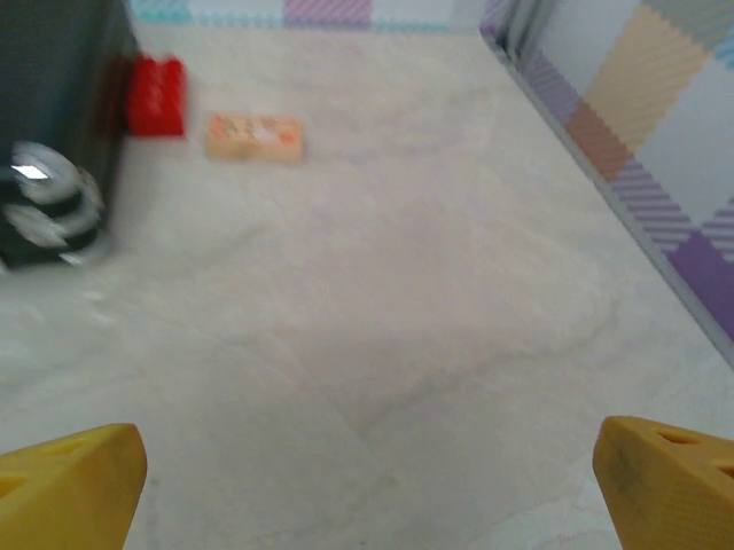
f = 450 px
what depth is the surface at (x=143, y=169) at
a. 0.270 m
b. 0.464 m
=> a
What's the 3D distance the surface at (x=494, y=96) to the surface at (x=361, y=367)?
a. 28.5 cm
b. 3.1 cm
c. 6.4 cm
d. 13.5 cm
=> a
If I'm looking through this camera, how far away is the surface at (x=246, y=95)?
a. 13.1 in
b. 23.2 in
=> a
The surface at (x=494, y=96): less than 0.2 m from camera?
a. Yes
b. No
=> b
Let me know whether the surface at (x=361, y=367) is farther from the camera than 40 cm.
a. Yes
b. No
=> b
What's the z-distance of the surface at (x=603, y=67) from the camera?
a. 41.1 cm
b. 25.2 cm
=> a
